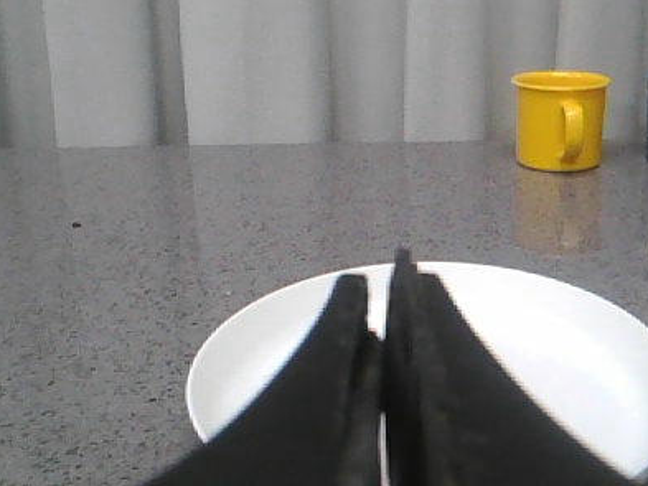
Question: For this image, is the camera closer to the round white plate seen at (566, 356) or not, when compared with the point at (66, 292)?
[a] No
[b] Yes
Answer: [b]

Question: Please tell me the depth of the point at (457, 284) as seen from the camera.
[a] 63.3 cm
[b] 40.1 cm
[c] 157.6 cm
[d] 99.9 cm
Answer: [b]

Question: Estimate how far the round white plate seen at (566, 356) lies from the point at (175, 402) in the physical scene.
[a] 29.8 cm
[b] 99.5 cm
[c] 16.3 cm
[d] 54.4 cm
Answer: [c]

